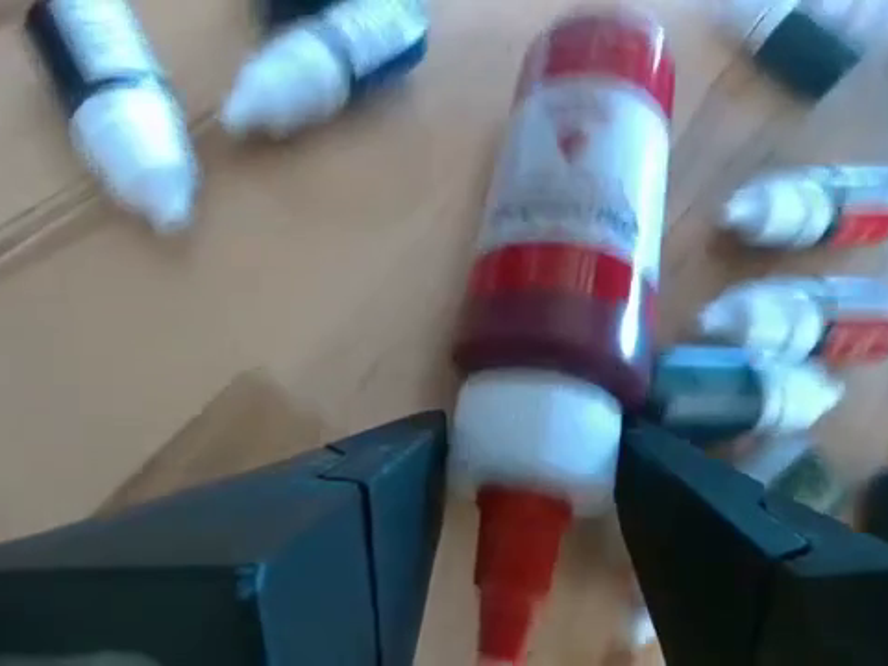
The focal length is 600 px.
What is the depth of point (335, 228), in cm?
12.7
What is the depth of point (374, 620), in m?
0.062
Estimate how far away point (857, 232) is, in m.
0.147
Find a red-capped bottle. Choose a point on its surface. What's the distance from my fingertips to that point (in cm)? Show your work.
Where the fingertips would meet: pixel (539, 436), depth: about 10.9 cm
Red-capped bottle: pixel (555, 324), depth: about 9.2 cm
Forward = object depth - fingertip depth = 9.2 - 10.9 = -1.7 cm
Right of the fingertips: about 0.1 cm
Down from the fingertips: about -2.0 cm
Distance = sqrt(forward^2 + right^2 + down^2) = sqrt((-1.7)^2 + 0.1^2 + (-2.0)^2) = 2.6 cm
